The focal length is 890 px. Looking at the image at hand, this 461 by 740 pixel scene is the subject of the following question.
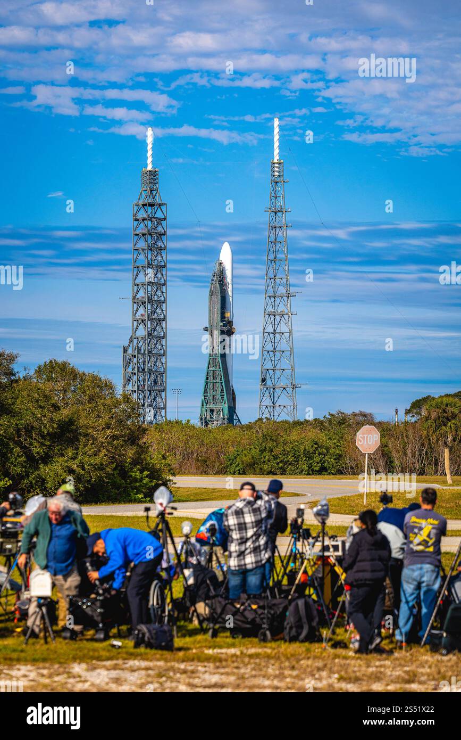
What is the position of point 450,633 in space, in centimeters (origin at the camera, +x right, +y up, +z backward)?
(249, -298, -1007)

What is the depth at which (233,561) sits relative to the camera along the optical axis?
1095 cm

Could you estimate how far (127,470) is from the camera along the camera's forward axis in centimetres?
3738

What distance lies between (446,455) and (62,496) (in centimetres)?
3548

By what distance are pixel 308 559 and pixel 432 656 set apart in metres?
2.35

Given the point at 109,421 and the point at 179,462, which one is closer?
the point at 109,421

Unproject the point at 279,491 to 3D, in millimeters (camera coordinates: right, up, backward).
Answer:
(685, -1701, -12422)

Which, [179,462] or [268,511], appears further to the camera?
[179,462]

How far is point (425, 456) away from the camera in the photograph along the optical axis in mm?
59000

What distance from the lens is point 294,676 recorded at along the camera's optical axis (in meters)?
8.95

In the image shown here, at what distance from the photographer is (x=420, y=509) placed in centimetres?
1056

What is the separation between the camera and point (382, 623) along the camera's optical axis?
11.4 m

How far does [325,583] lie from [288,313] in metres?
64.6

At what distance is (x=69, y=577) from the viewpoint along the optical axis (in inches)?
409

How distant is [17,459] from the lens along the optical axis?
32844mm

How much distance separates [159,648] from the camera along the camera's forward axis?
9.98 metres

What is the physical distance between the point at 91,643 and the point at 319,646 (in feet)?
8.73

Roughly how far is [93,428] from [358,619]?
26.7m

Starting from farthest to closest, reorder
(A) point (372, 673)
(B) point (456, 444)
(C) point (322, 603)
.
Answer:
1. (B) point (456, 444)
2. (C) point (322, 603)
3. (A) point (372, 673)

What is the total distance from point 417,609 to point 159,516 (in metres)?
3.41

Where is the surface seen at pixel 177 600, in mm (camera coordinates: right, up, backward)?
(-718, -3113, -11984)

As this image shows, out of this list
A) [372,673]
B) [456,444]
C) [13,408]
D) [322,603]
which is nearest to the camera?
[372,673]

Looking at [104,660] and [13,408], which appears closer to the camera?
[104,660]
